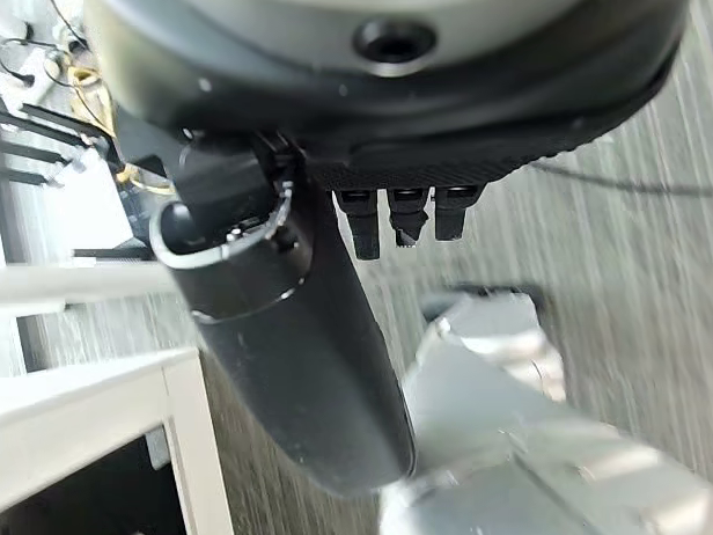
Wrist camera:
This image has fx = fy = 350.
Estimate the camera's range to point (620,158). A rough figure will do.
0.52 metres

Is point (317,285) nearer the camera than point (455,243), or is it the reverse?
Point (317,285)

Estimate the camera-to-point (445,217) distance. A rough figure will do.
0.15 metres

